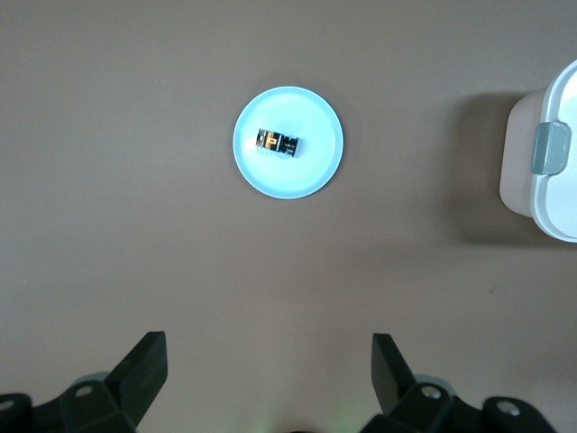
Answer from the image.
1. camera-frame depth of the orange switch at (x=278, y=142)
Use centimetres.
The depth is 56.6 centimetres.
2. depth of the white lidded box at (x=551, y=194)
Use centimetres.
The depth is 44.1 centimetres.
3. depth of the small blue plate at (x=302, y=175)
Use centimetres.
The depth is 60.3 centimetres.
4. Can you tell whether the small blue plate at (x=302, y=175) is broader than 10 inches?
no
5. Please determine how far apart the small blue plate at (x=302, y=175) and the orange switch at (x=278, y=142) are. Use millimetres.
Roughly 73 millimetres in a straight line.
